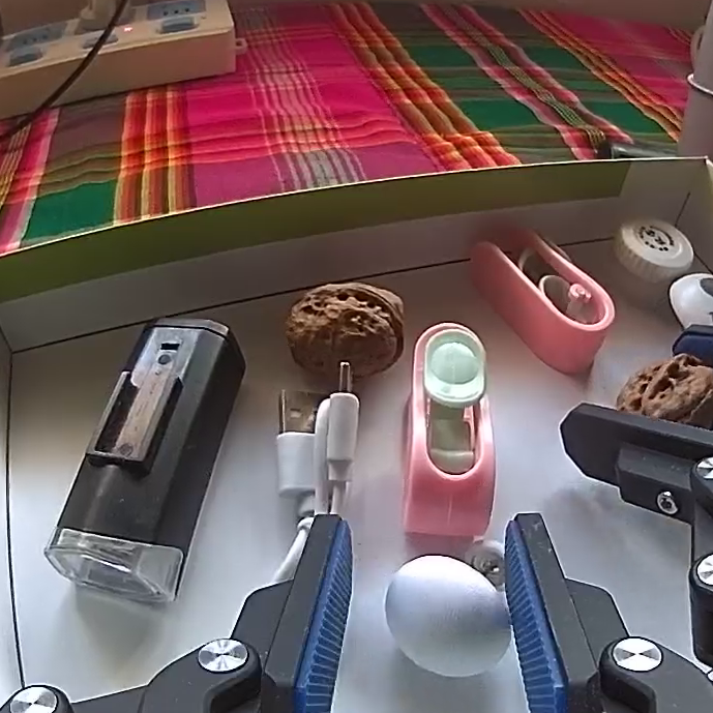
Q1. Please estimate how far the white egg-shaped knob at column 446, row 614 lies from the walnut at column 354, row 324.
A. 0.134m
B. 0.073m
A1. B

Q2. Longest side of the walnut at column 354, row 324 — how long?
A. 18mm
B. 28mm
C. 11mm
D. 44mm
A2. B

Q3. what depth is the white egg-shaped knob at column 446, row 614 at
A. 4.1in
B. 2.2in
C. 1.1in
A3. A

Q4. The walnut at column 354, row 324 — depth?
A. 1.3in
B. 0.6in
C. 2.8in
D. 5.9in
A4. D

